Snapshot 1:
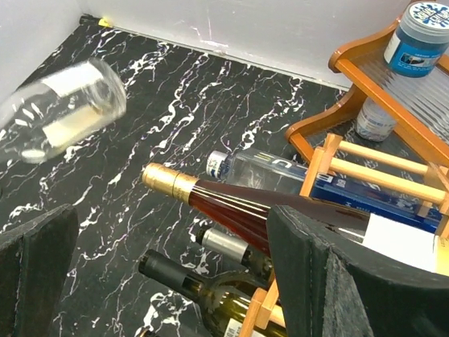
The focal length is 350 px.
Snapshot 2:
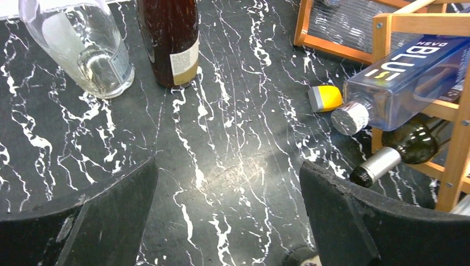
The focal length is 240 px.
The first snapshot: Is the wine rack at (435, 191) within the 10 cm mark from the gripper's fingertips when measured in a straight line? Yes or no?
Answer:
no
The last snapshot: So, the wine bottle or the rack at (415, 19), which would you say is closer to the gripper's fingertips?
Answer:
the wine bottle
